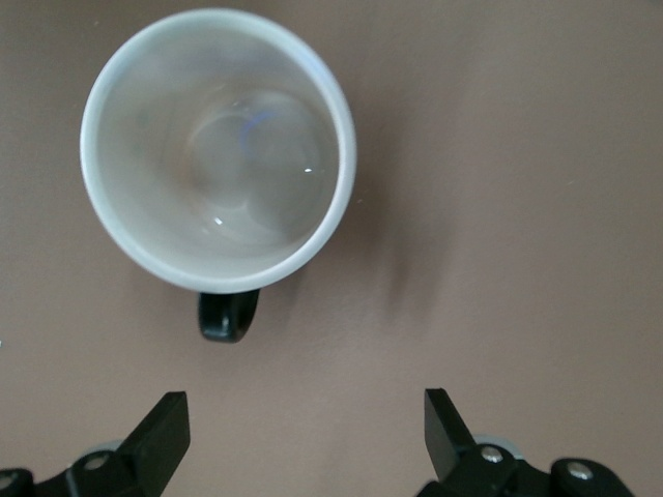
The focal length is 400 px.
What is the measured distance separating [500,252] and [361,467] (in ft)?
0.492

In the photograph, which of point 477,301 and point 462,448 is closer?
point 462,448

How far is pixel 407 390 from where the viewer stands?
0.756 ft

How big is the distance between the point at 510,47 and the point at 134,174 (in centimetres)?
19.3

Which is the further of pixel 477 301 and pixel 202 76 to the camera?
pixel 477 301

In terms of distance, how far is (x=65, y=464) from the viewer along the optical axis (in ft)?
0.781

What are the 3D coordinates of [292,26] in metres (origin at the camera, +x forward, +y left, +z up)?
(0.205, 0.021, 0.115)

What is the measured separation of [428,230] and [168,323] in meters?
0.154

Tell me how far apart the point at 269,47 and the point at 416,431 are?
216 millimetres

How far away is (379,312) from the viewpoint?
0.224 m

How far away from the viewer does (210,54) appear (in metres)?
0.166

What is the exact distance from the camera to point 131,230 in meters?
0.145

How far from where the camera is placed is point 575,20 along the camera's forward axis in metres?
0.203

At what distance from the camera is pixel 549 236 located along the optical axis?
218 millimetres

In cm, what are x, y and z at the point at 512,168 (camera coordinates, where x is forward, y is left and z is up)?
(21.3, -9.5, 4.4)

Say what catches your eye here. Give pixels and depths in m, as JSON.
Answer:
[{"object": "white mug", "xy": [219, 150], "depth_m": 0.213}]

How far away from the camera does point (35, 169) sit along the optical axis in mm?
215

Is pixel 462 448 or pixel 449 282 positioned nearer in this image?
pixel 462 448
